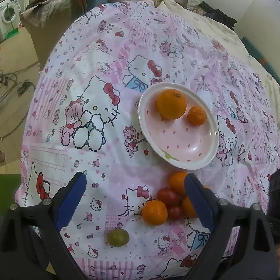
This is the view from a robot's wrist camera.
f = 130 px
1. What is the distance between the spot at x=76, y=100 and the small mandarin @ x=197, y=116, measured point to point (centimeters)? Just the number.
24.7
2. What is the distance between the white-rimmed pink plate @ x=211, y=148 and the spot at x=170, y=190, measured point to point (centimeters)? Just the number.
14.0
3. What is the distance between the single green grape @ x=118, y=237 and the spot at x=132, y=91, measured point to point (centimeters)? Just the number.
26.2
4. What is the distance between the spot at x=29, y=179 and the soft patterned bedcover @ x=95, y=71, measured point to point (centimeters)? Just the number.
25.0
